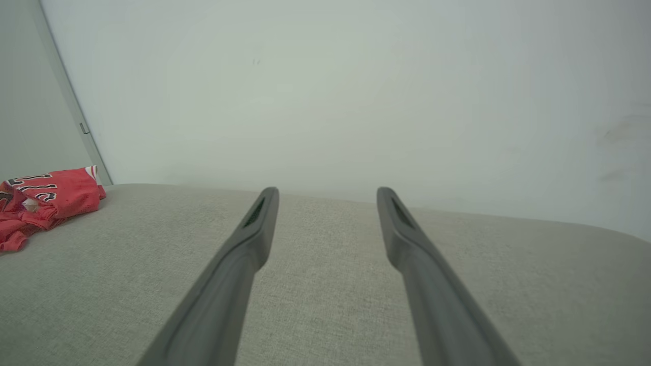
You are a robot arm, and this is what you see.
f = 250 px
Operator: does the spot at (x=120, y=122) exceed 50 cm in distance from the camera
a: No
b: Yes
Robot: b
Operator: How much depth separates the spot at (x=434, y=305) from the spot at (x=587, y=329)?
a: 30.0 cm
b: 61.4 cm
c: 14.6 cm
Robot: c
Operator: What depth does the camera see the spot at (x=576, y=71) at?
a: 20.3 cm
b: 42.3 cm
c: 4.7 cm
d: 9.7 cm
Robot: b
